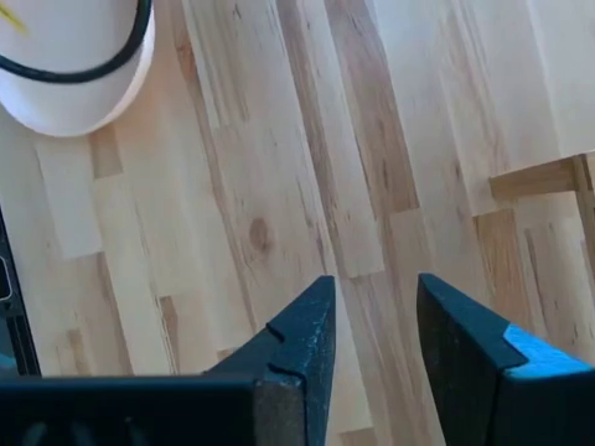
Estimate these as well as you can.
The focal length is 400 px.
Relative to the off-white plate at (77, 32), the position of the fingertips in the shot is lower.
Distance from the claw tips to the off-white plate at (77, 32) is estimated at 439 mm.
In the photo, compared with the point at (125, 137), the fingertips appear lower.
